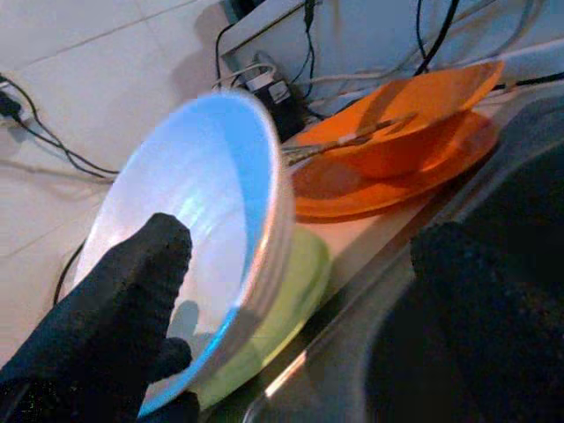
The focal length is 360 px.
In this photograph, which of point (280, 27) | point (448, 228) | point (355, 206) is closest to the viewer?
point (448, 228)

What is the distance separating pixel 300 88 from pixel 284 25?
0.380 ft

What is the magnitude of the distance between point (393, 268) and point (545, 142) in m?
0.182

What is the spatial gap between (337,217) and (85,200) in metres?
0.579

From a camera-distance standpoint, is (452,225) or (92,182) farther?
(92,182)

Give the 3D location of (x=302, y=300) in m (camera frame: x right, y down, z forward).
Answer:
(0.014, 0.061, 0.234)

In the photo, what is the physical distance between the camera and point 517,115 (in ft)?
1.127

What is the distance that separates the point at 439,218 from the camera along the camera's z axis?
0.877 feet

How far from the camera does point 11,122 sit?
623 mm

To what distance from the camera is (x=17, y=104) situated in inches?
24.24

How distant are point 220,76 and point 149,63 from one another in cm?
16.1

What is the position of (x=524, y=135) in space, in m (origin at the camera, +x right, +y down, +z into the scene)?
(0.217, -0.066, 0.314)

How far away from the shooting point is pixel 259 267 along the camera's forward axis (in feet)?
0.380

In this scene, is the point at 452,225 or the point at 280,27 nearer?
the point at 452,225

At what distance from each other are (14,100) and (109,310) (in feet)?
2.438

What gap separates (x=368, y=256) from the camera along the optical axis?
0.873 feet

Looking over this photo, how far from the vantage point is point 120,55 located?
2.354ft

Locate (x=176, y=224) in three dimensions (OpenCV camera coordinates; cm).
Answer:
(-2.8, 0.4, 9.3)

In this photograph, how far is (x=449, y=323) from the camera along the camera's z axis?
81mm

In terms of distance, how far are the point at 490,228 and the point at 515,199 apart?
0.036m

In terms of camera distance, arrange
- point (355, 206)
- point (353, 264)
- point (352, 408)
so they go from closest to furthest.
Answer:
1. point (352, 408)
2. point (353, 264)
3. point (355, 206)

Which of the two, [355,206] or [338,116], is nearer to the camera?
[355,206]

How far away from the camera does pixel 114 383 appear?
0.062 m
